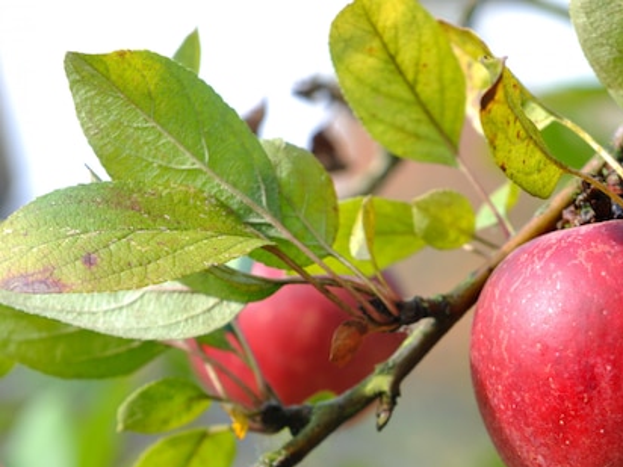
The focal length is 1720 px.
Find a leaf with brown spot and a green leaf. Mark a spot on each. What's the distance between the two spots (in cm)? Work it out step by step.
Leaf with brown spot: at (517, 136), depth: about 37.3 cm
Green leaf: at (170, 129), depth: about 39.3 cm
Difference across the image: about 7.9 cm
Depth difference = 39.3 - 37.3 = 2.0 cm
Total distance = sqrt(difference across the image^2 + depth difference^2) = sqrt(7.9^2 + 2.0^2) = 8.1 cm
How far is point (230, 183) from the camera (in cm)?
40.2
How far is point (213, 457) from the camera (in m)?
0.49
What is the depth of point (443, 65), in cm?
44.0
